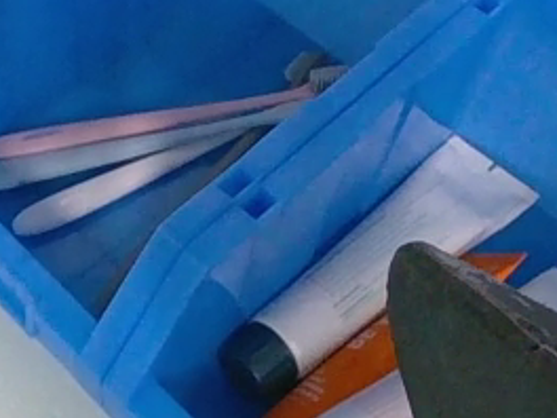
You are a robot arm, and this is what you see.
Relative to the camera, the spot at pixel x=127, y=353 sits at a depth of 31.4 centimetres.
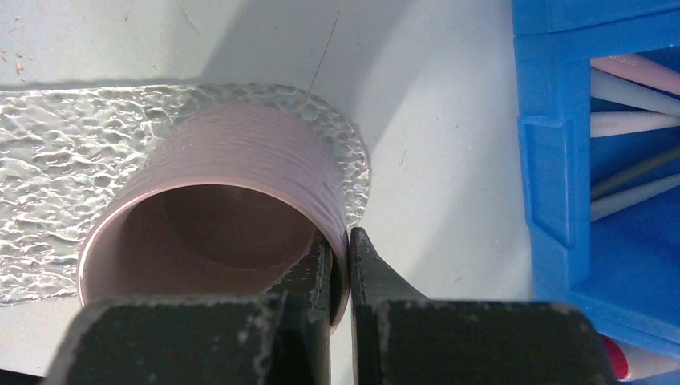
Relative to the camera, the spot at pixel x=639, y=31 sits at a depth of 12.4 centimetres.
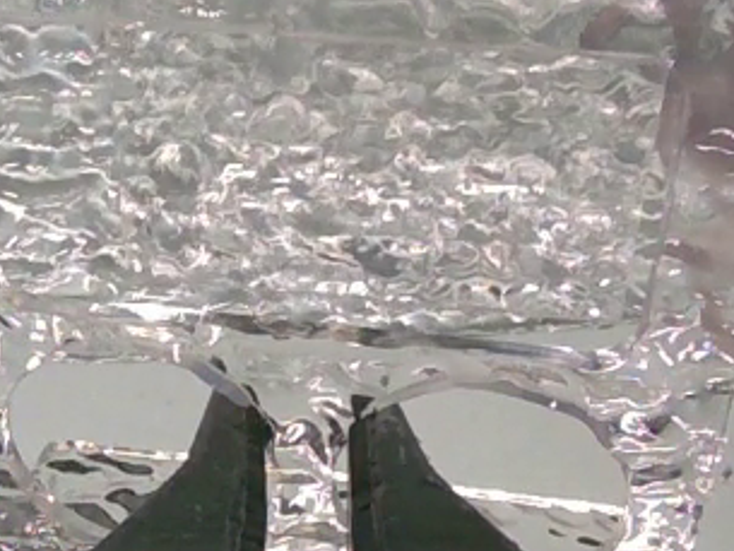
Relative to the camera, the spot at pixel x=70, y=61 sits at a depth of 10.2 centimetres.
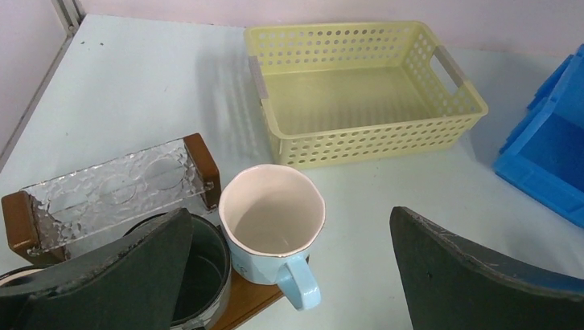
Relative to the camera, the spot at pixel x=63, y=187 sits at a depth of 33.8 centimetres.
